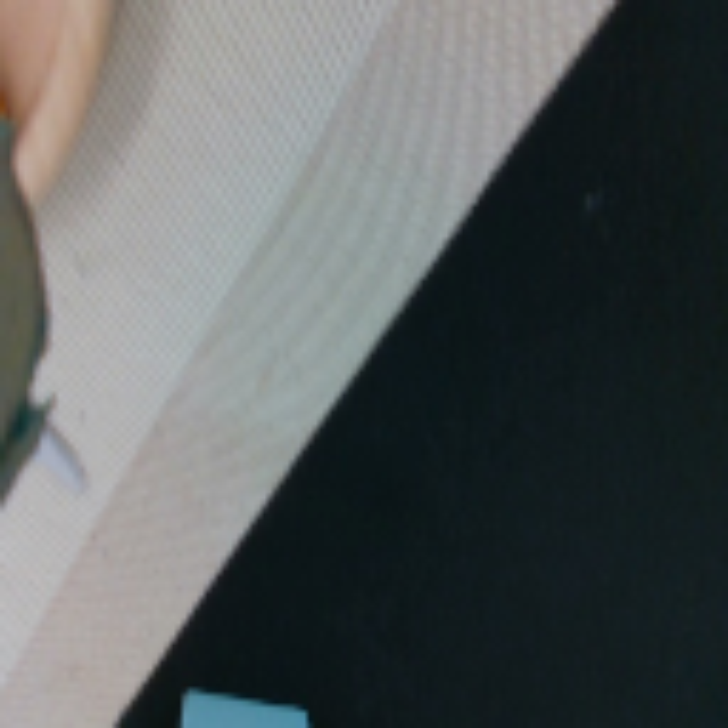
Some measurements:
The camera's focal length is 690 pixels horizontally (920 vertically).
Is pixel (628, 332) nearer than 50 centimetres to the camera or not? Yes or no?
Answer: Yes
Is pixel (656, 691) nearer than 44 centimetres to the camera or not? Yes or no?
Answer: Yes
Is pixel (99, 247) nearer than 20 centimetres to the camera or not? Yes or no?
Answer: Yes
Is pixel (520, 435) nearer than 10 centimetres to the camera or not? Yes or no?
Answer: No
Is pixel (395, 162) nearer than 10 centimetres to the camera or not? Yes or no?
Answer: No
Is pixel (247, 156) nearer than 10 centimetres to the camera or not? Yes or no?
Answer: No
